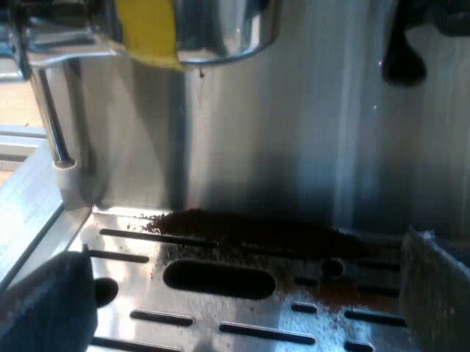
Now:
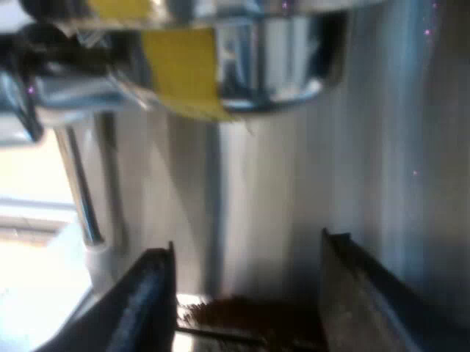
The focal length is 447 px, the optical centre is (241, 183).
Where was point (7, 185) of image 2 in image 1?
out of view
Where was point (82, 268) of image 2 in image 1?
[52, 189]
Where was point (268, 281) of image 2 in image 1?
[220, 196]
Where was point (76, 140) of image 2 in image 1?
[43, 70]
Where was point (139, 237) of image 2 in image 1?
[106, 159]
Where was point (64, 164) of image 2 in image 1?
[34, 93]
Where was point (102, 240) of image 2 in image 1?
[72, 162]
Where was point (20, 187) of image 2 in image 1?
out of view
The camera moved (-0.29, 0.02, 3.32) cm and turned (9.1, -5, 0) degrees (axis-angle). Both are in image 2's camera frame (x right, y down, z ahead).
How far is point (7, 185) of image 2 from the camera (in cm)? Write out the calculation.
Match in image 1: out of view, so can't triangulate
Estimated depth ~ 48.8 cm
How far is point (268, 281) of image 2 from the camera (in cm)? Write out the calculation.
Match in image 1: (220, 196)
Lens distortion: small
Corrected for the turn = (220, 196) rotated by (-9.1, 5, 0) degrees = (259, 268)
Shift in y = 268 - 281 = -13 px
Pixels from centre = 268 - 183 = 85 px
Depth = (focal length * move down - pixels from centre * move ahead) / shift = (447 * 0.02 - 85 * 3.32) / (-13) = (8.94 - 282.2) / (-13) = -273.26 / (-13) = 21.0 cm
